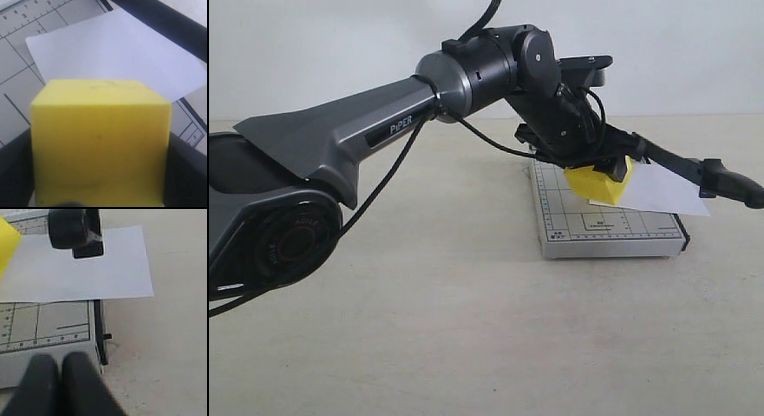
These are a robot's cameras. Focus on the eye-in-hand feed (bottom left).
| spatial distance the surface at <124, 348> to the paper near <78, 269> | 7.8cm |
| excess range of the surface at <190, 245> relative to the paper near <78, 269> | 7.0cm |
| the surface at <157, 375> observed depth | 38.6cm |
